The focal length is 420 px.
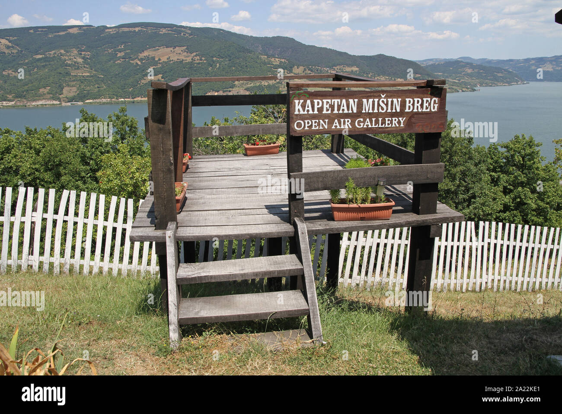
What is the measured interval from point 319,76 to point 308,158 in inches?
65.0

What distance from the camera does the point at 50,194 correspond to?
827 centimetres

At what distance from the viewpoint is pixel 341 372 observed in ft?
11.9

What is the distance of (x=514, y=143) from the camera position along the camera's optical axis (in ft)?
100

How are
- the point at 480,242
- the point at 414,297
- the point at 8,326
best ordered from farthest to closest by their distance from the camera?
the point at 480,242, the point at 414,297, the point at 8,326

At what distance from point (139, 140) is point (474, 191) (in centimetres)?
2478

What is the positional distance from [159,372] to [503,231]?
25.6 m

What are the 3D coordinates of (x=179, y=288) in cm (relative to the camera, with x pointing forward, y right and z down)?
(426, -102, 82)

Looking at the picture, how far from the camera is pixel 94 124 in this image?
32.6 metres

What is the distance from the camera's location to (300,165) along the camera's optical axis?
4.41 m

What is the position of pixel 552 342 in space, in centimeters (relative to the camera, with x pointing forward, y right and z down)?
(441, 284, 141)

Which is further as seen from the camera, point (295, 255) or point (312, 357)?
point (295, 255)

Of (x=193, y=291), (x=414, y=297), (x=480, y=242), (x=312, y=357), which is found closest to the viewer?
(x=312, y=357)

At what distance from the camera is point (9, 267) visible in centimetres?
820

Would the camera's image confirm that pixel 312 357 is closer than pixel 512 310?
Yes

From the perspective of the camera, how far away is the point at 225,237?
4.38m

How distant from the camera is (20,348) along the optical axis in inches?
151

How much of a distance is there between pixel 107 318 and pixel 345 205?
289 centimetres

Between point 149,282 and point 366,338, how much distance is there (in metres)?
3.91

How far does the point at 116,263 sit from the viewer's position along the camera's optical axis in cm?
859

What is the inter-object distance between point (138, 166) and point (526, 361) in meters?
16.1

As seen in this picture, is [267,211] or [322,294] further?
[322,294]

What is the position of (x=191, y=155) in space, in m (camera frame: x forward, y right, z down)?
(8.20, -1.73, -0.99)
